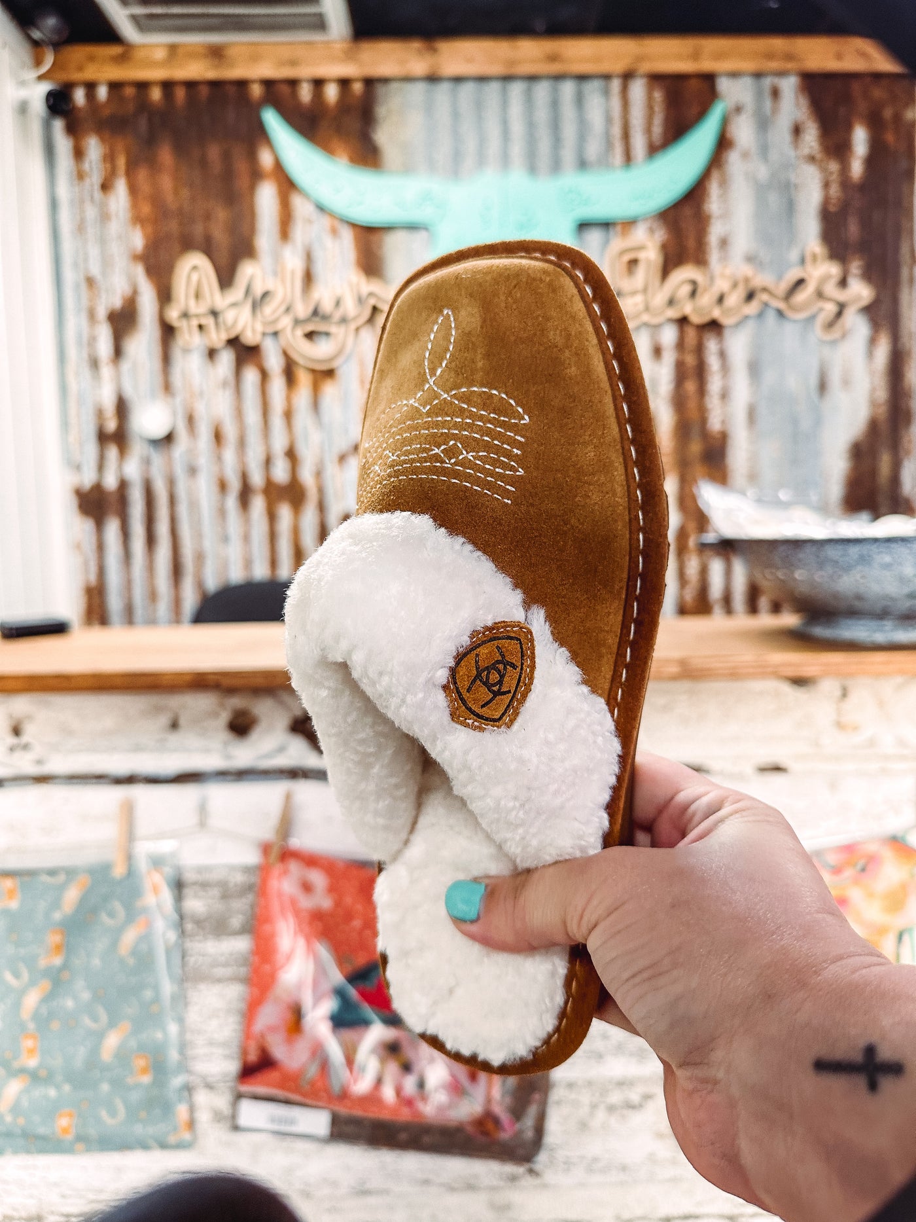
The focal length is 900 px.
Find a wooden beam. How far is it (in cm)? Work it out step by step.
Pixel: (469, 59)
Endpoints: (54, 65), (890, 59)
Size in the image = sqrt((890 - 54)^2 + (65 - 59)^2) = 836 px
Actual size ≈ 179.0 cm
Distance from the camera = focal length * actual size / size in the image = 900 * 179.0 / 836 = 192.7 cm
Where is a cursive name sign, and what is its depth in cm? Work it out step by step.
Pixel: (627, 271)
Endpoints: (163, 311), (871, 286)
Size in the image = sqrt((871 - 163)^2 + (311 - 286)^2) = 708 px
Actual size ≈ 155.4 cm
Distance from the camera = focal length * actual size / size in the image = 900 * 155.4 / 708 = 197.5 cm
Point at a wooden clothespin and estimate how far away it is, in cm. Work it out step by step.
Pixel: (123, 840)
Endpoints: (120, 878), (127, 798)
Size in the image = sqrt((127 - 120)^2 + (878 - 798)^2) = 80 px
Actual size ≈ 7.8 cm
Distance from the camera = focal length * actual size / size in the image = 900 * 7.8 / 80 = 87.8 cm
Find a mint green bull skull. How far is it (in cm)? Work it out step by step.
Pixel: (496, 191)
Endpoints: (302, 191), (697, 180)
Size in the image = sqrt((697 - 302)^2 + (191 - 180)^2) = 395 px
Actual size ≈ 85.5 cm
Distance from the camera = focal length * actual size / size in the image = 900 * 85.5 / 395 = 194.8 cm
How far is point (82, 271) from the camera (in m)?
1.999
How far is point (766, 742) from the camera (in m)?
0.875
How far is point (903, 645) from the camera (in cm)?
84.4
